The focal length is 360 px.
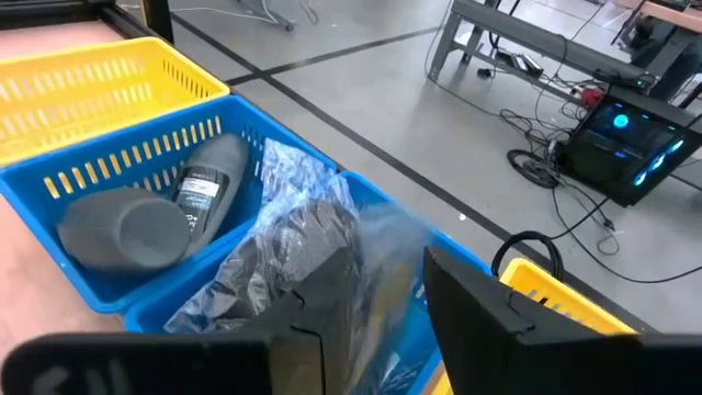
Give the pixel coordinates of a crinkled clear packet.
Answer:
(291,247)

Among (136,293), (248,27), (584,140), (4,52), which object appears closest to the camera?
(136,293)

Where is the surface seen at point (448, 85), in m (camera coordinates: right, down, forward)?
(0.697, -0.839, 2.582)

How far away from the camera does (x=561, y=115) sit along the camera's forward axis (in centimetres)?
248.5

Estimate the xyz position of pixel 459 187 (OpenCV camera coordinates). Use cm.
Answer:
(52.5, -6.3, 175.1)

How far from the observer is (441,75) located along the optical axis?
268.6 centimetres

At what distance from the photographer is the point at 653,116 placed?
1701 mm

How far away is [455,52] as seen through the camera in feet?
9.88

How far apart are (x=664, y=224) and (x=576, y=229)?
2.029ft

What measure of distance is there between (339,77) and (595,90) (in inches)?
61.09

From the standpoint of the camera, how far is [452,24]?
7.744 feet

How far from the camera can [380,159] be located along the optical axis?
1.78 metres

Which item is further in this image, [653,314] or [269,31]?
[269,31]

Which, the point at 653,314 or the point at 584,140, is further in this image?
the point at 584,140

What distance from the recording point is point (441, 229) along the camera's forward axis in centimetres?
151.3

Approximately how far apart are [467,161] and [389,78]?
0.92 meters

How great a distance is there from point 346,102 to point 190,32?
1230 mm

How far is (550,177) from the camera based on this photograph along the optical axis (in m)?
1.94
